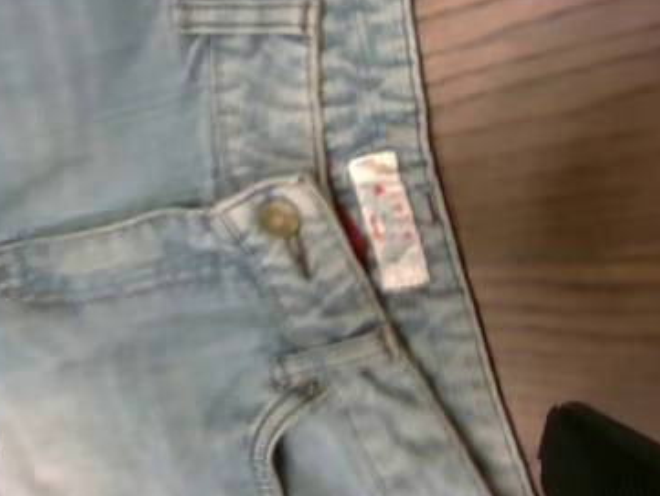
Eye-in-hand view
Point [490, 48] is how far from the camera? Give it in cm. About 19.7cm
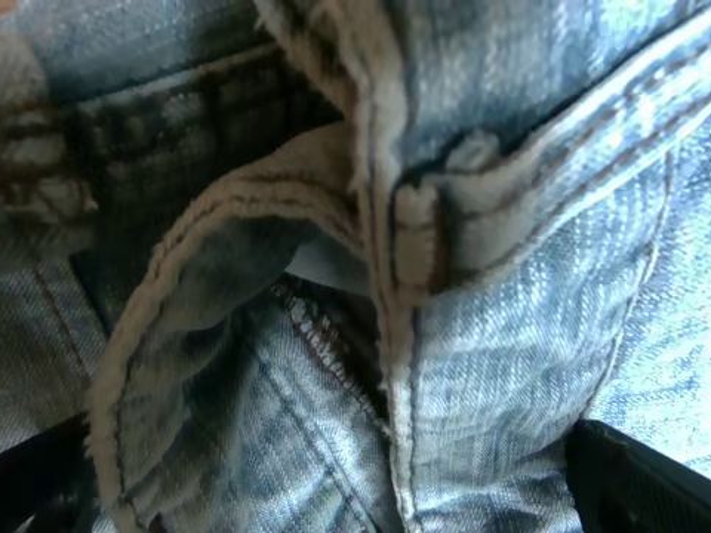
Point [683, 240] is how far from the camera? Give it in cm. About 9.3cm
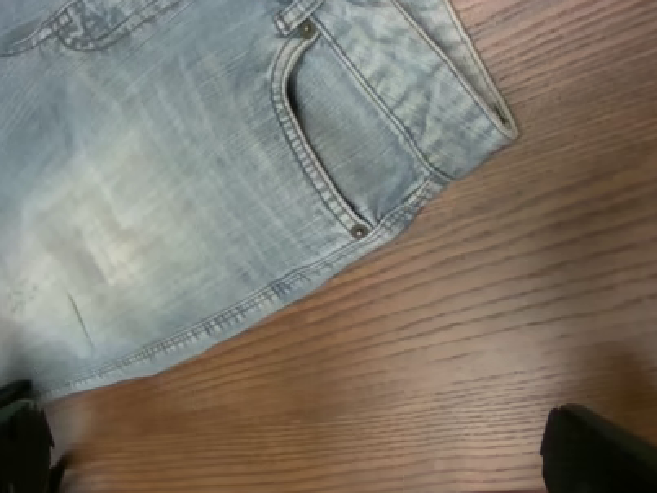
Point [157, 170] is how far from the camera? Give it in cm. About 35.1cm
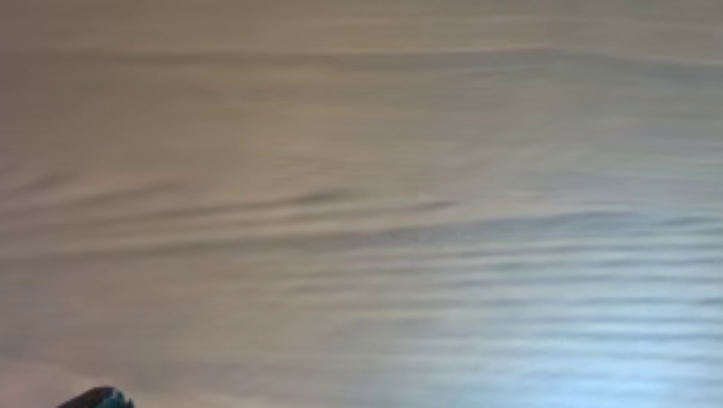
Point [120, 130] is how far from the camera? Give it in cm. About 51.1cm
